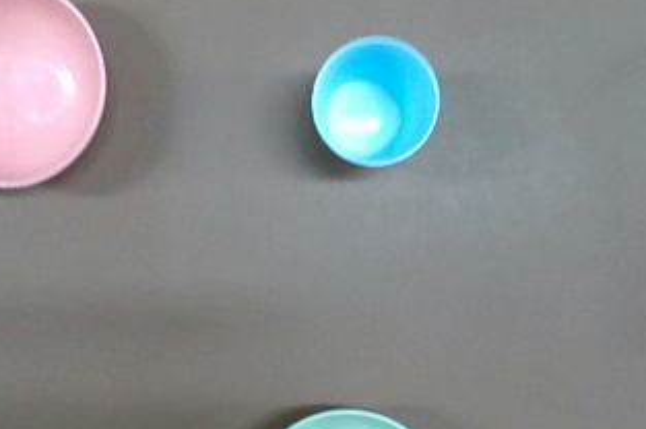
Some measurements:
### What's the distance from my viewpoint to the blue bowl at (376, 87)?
54.7 cm

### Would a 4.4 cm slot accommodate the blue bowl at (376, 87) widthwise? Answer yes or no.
No

